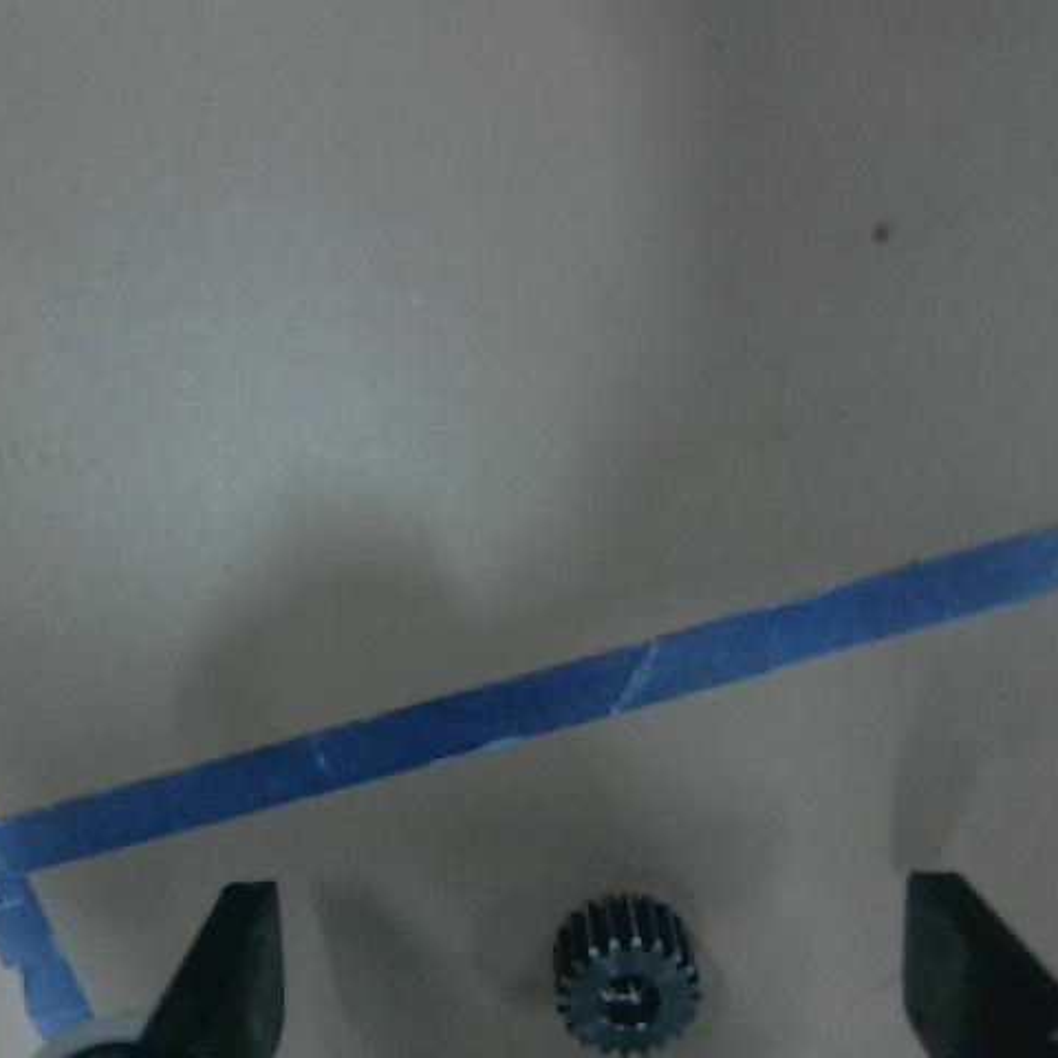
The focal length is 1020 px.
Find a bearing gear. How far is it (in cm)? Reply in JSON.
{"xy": [624, 968], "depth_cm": 15.2}
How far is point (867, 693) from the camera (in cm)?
15.0
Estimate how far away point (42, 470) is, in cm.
13.8
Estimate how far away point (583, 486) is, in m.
0.140
